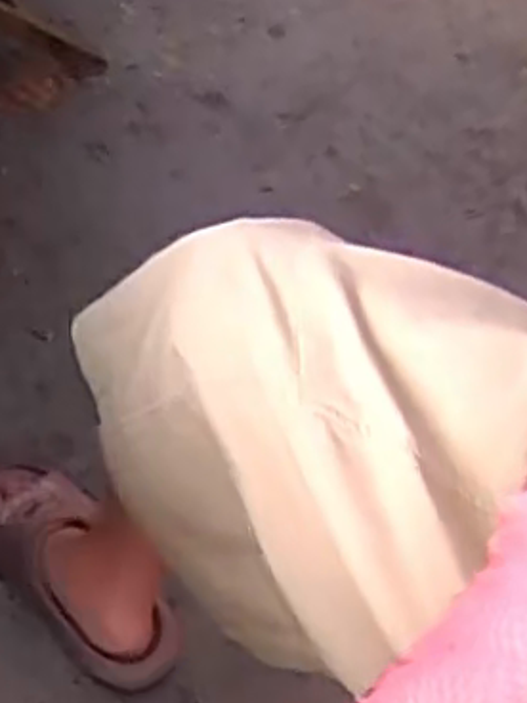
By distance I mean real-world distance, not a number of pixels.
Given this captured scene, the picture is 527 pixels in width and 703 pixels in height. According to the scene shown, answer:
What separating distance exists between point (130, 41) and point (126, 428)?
817 mm

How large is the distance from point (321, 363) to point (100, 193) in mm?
704

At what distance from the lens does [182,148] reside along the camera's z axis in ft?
4.257

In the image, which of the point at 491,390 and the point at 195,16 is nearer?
the point at 491,390

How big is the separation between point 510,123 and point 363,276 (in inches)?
31.27

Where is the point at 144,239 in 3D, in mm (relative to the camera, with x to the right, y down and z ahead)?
(-126, -117, 1214)

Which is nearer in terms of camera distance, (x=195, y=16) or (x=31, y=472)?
(x=31, y=472)

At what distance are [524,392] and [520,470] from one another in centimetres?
4.0

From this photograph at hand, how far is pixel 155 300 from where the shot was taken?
2.237ft

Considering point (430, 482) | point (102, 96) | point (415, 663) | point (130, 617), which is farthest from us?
point (102, 96)

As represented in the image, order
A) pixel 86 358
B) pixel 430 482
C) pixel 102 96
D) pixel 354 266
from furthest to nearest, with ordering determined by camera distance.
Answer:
pixel 102 96 > pixel 86 358 > pixel 354 266 > pixel 430 482

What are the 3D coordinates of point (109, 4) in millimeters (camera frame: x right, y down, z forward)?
(-193, -434, 1463)

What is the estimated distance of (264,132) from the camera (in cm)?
132.1

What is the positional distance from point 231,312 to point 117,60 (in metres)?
0.850

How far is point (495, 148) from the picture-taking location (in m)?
1.327

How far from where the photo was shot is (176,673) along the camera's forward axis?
3.080 ft

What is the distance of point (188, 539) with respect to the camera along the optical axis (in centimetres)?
74.5

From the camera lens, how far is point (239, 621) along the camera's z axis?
2.502 feet

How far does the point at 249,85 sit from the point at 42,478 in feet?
1.841

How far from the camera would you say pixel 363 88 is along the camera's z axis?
1353mm

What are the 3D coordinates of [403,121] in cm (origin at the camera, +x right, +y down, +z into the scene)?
(16.4, -26.6, 134.2)

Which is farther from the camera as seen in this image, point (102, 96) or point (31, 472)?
point (102, 96)

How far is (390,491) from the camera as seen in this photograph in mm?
550
